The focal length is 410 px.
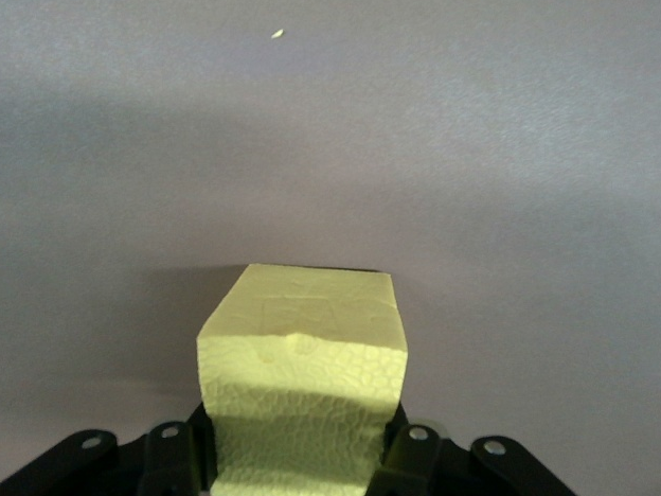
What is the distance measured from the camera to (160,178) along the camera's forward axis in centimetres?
15.9

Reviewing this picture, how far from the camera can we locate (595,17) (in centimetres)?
15.2

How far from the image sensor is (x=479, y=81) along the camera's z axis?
6.14 inches

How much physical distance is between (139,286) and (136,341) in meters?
0.026

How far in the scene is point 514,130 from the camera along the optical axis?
0.162 meters

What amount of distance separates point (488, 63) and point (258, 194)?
3.98 inches

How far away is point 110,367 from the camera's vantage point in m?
0.180

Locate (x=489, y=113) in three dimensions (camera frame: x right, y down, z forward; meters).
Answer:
(0.062, -0.052, 0.159)

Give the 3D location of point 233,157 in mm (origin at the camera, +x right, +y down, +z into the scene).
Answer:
(-37, -35, 159)

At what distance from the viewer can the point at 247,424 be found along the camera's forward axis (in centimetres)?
12.2

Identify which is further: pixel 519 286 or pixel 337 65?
pixel 519 286

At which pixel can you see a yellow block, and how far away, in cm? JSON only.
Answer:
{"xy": [302, 355], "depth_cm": 11.6}

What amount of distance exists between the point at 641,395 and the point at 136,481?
0.224 m

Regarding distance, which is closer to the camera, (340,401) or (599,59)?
(340,401)

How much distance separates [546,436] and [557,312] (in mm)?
68

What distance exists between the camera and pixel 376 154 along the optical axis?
0.161 meters

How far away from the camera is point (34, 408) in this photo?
0.601ft

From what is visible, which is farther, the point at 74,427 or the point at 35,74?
the point at 74,427
